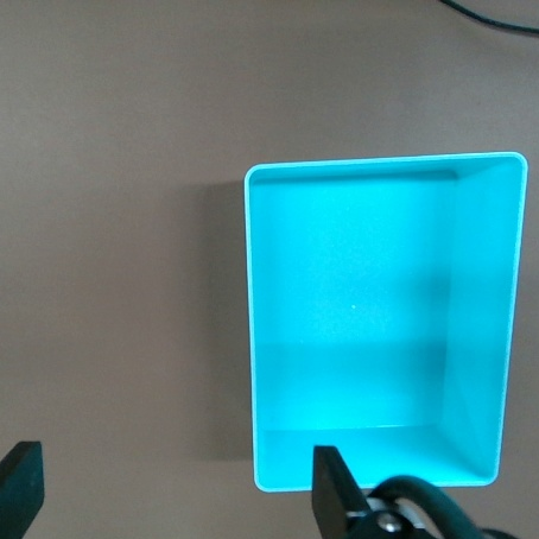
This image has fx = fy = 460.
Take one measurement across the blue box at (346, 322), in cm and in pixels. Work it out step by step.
Real span ≈ 25.6 cm
Opposite edges: (250, 326), (512, 317)
Span in pixels = √((512 - 250)² + (326 - 317)²) = 262 px
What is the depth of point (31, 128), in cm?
48.9
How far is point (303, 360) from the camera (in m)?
0.532
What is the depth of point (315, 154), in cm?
48.6
